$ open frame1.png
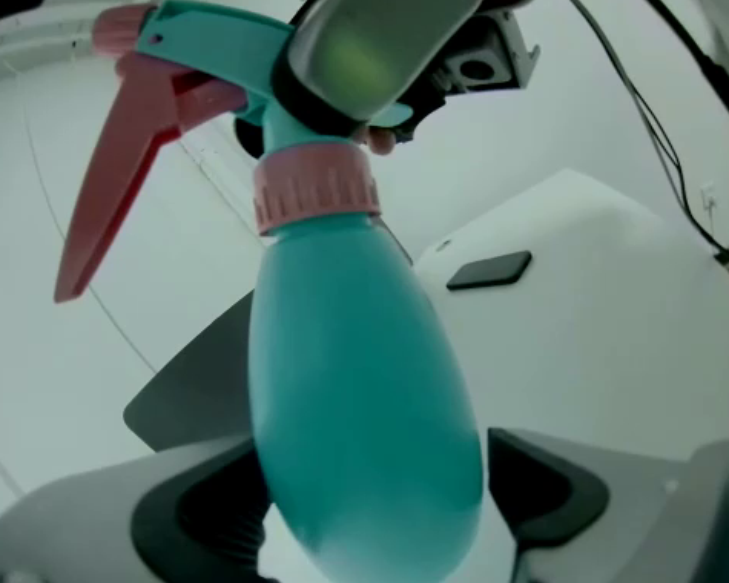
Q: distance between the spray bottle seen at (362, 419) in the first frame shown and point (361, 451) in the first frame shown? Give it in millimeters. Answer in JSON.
{"result_mm": 10}
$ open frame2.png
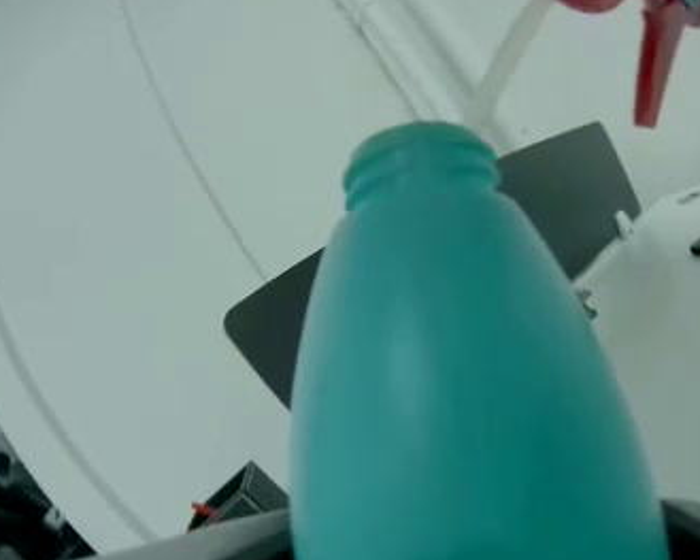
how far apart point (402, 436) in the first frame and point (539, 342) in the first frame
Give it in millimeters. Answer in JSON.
{"result_mm": 225}
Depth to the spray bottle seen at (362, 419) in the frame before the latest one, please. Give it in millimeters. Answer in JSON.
{"result_mm": 58}
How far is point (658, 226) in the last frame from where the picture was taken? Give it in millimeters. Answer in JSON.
{"result_mm": 429}
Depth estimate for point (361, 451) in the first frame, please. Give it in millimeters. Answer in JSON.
{"result_mm": 56}
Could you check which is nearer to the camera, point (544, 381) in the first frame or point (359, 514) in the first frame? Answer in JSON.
{"result": "point (359, 514) in the first frame"}
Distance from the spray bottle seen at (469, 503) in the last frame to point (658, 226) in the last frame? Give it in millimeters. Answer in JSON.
{"result_mm": 690}
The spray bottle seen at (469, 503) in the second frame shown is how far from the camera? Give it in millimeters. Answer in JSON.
{"result_mm": 44}
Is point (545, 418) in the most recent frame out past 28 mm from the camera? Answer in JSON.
{"result": true}
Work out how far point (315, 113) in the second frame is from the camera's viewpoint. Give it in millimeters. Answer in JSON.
{"result_mm": 718}
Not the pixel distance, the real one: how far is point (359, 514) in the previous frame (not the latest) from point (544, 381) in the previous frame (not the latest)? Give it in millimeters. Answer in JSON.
{"result_mm": 197}
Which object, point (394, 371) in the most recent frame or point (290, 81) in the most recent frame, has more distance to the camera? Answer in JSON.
{"result": "point (290, 81) in the most recent frame"}
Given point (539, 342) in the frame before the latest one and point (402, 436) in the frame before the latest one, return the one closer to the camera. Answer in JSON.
{"result": "point (402, 436) in the frame before the latest one"}
